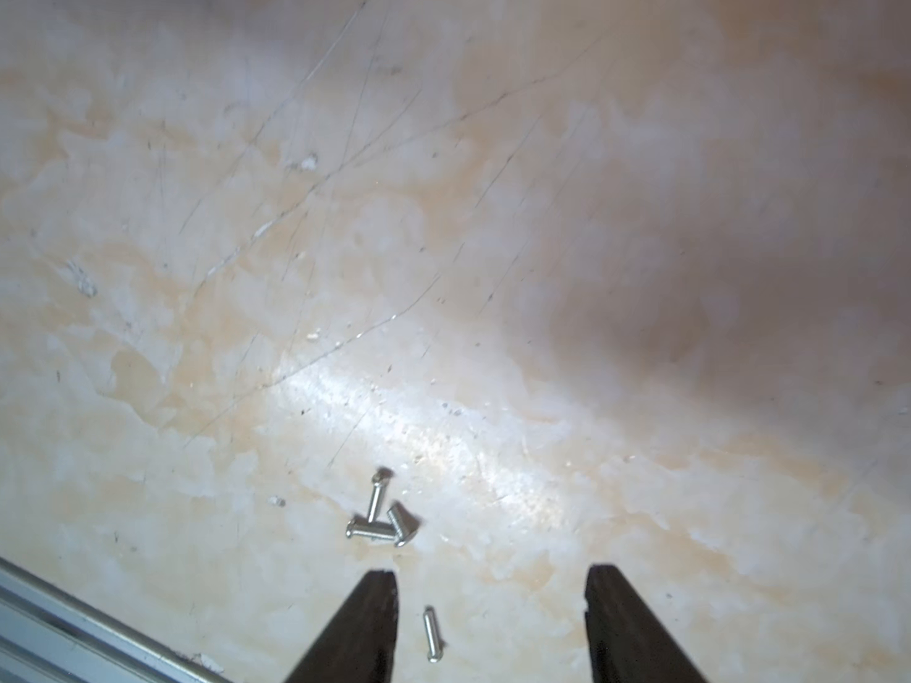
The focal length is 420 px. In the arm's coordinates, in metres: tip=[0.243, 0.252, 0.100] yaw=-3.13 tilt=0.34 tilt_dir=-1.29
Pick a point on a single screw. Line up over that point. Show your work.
Single screw: at (431, 635)
Where the gripper would land: (506, 459)
Offset right in the picture ≈ -0.036 m
Offset up in the picture ≈ -0.087 m
Picture right, in the arm's axes = (cos(yaw), sin(yaw)) = (cos(-3.13), sin(-3.13)) = (-1.000, -0.012)
Picture up, in the arm's axes = (-sin(yaw), cos(yaw)) = (0.012, -1.000)
Move = offset right * picture right + offset up * picture up = -0.036 * (-1.000, -0.012) + (-0.087) * (0.012, -1.000) = (0.035, 0.087) m
Target = tip + move = (0.243, 0.252) + (0.035, 0.087) = (0.278, 0.339) m
Distance to move = sqrt(0.035^2 + 0.087^2) = 0.094 m
Lined up before moving (within 0.02 m)? 0.094 >= 0.02, so no
